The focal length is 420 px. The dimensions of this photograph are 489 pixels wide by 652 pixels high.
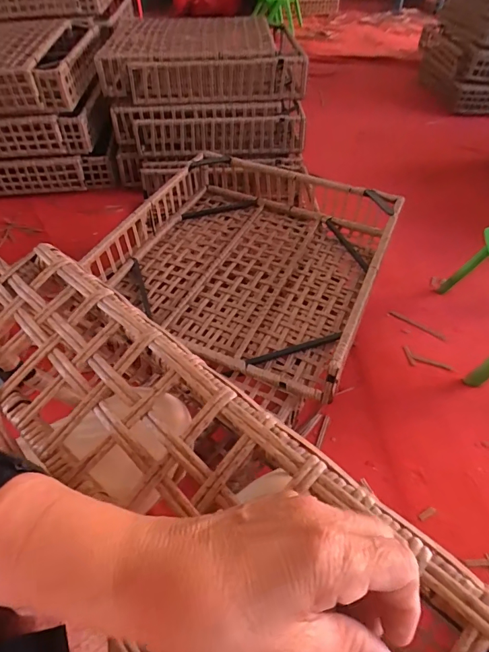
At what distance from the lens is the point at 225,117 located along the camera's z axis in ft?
5.348

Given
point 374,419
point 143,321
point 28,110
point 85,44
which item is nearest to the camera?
point 143,321

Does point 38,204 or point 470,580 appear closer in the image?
point 470,580

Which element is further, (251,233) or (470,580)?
(251,233)

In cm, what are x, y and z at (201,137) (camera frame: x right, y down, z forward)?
(-16.9, -73.6, 164.2)

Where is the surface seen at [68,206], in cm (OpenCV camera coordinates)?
(-70.1, -47.6, 167.5)

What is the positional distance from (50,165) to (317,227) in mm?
1025

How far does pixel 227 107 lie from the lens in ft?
5.259

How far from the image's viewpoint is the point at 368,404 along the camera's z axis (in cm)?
105.8

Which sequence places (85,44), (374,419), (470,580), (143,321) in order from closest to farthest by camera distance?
(470,580) → (143,321) → (374,419) → (85,44)

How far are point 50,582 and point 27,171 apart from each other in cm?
170.0

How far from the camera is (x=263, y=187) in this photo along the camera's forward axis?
1656mm

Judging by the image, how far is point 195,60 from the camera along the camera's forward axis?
1496 mm

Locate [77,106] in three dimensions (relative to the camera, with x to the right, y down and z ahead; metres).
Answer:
(-0.598, -0.783, 1.504)

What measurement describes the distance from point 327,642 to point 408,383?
3.309ft

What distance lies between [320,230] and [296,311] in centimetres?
34.9

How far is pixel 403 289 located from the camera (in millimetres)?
1379

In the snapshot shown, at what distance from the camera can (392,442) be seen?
0.982m

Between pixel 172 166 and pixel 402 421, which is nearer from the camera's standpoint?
pixel 402 421

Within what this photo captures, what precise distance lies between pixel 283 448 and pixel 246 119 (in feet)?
5.262

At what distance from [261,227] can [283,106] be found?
691 mm

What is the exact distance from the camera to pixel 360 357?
114.9cm

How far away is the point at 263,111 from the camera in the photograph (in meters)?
1.660
